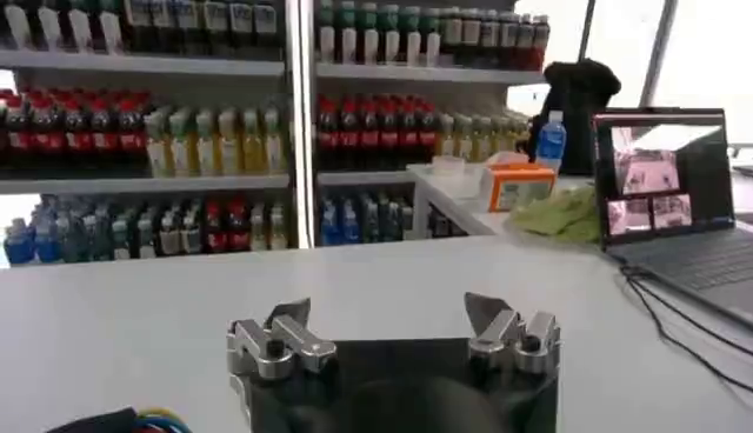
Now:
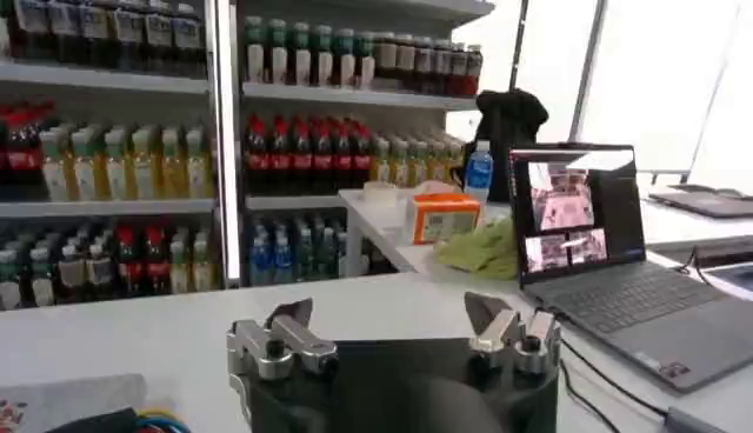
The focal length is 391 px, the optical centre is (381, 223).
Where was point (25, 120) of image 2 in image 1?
[131, 106]
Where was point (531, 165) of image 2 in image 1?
[614, 130]
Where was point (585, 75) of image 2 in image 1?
[659, 43]
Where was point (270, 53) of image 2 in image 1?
[340, 34]
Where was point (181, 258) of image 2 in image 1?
[260, 230]
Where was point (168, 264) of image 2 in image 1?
[249, 235]
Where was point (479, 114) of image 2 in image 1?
[546, 87]
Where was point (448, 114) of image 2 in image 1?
[510, 90]
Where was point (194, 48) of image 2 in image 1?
[272, 33]
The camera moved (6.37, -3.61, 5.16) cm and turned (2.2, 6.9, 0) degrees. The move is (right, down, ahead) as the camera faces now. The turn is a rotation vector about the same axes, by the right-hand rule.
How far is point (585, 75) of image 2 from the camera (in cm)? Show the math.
Match in image 1: (659, 43)
Lens distortion: small
With the camera's turn undone = (659, 43) rotated by (-2.2, -6.9, 0) degrees = (590, 73)
Shift in x = 590 − 585 = 5 px, too small to triangulate
Estimated depth ≈ 233.1 cm
